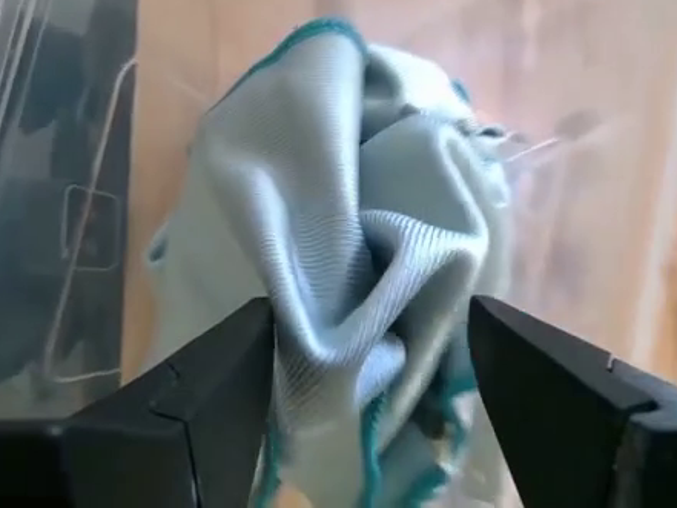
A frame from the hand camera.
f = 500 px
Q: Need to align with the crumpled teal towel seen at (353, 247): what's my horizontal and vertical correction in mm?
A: Left: 5 mm, up: 12 mm.
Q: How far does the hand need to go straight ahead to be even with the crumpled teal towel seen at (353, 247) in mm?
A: ~13 mm.
